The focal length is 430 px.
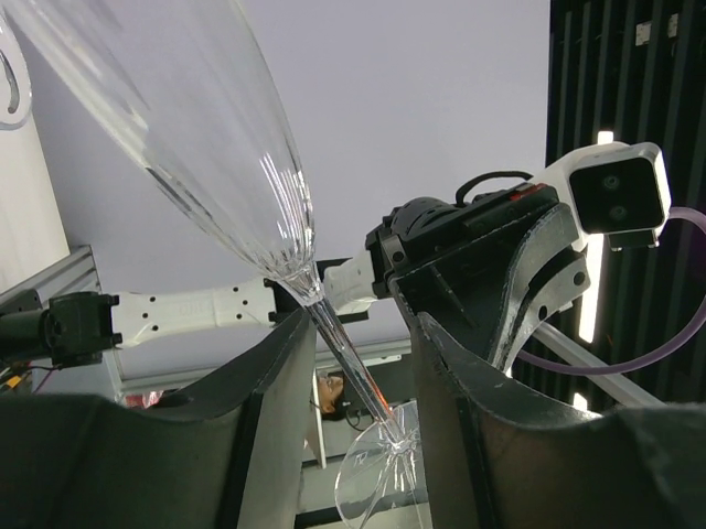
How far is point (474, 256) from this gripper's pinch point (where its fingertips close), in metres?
0.093

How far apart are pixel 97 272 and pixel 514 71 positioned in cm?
90.0

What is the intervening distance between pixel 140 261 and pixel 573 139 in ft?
9.550

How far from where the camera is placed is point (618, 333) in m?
2.694

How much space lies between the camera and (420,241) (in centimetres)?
23.5

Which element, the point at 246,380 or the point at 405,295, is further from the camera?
the point at 405,295

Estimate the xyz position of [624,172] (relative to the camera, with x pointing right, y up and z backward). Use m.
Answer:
(0.140, 0.049, -0.224)

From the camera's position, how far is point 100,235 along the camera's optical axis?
2.634 ft

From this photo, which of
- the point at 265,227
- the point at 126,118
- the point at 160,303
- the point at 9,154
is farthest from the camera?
the point at 9,154

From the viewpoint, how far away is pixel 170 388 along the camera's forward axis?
0.888 meters

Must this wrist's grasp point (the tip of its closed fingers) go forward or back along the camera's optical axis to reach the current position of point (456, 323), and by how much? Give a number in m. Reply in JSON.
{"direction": "forward", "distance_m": 0.043}

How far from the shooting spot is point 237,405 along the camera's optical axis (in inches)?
2.72

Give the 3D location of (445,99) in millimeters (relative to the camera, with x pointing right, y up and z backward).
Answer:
(167, 319, -828)

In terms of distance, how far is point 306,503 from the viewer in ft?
13.523

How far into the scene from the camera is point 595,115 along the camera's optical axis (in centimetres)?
273.7

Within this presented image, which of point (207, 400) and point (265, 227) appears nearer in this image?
point (207, 400)

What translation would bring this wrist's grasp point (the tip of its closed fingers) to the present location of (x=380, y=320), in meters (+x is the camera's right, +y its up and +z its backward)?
(0.046, -0.102, -0.801)

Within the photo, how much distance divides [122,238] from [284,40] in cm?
47.1

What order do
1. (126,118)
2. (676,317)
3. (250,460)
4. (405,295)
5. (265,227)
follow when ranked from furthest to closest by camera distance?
(676,317) > (405,295) > (265,227) > (126,118) > (250,460)

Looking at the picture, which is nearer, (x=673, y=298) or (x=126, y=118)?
(x=126, y=118)

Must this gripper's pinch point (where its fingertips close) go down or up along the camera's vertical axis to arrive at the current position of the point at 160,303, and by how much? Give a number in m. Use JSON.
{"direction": "down", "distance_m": 0.030}

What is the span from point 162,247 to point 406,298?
73.8 cm

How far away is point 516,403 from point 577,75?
3312 millimetres

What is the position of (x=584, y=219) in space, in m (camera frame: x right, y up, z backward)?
(0.130, 0.026, -0.247)

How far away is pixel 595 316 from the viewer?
275.5 centimetres

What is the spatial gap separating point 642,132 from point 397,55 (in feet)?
8.054

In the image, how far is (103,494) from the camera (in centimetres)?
3.7
